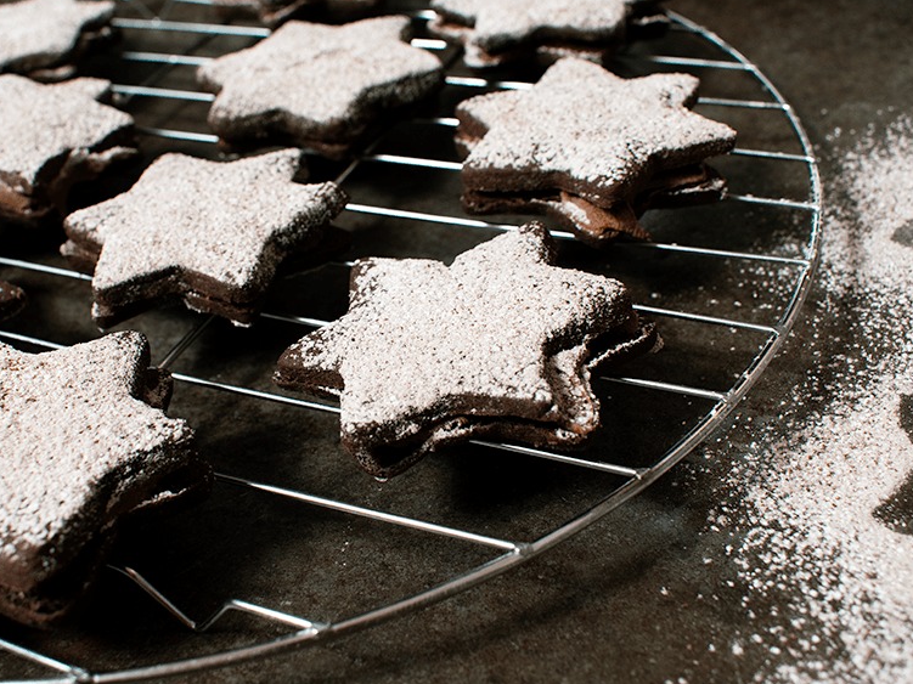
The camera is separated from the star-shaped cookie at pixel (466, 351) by 28.2 centimetres.
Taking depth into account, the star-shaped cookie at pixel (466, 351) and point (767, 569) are 6.4 centimetres apart.
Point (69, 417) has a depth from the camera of 28.2 centimetres.
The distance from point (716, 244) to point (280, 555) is 12.2 centimetres.
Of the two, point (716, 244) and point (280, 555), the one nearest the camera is point (280, 555).
